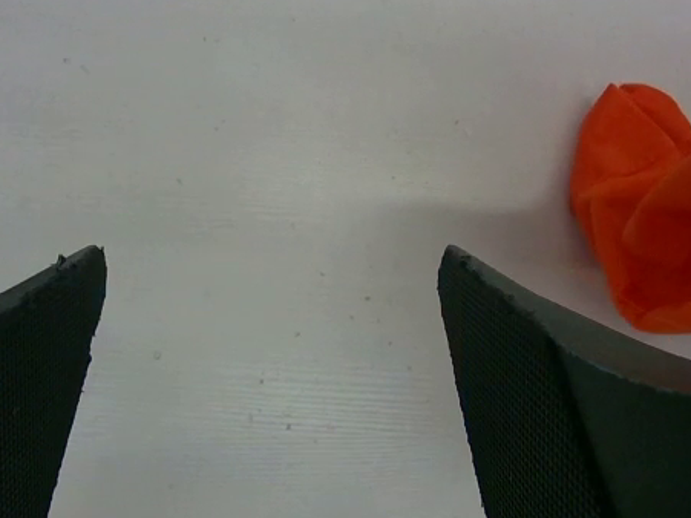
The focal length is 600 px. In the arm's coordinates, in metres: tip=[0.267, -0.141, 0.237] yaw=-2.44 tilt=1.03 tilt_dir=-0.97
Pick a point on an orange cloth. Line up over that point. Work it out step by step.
Orange cloth: at (677, 218)
Going straight down, the gripper lands at: (221, 297)
Gap right in the picture: about 0.238 m
Gap up in the picture: about 0.041 m
Picture right, in the arm's axes = (cos(yaw), sin(yaw)) = (cos(-2.44), sin(-2.44)) = (-0.764, -0.645)
Picture up, in the arm's axes = (-sin(yaw), cos(yaw)) = (0.645, -0.764)
Move = gap right * picture right + gap up * picture up = 0.238 * (-0.764, -0.645) + 0.041 * (0.645, -0.764) = (-0.155, -0.185) m
Goal = tip + move = (0.267, -0.141) + (-0.155, -0.185) = (0.112, -0.326) m
Distance to move = sqrt((-0.155)^2 + (-0.185)^2) = 0.241 m
Lined up to begin with (within 0.02 m)? 0.241 >= 0.02, so no
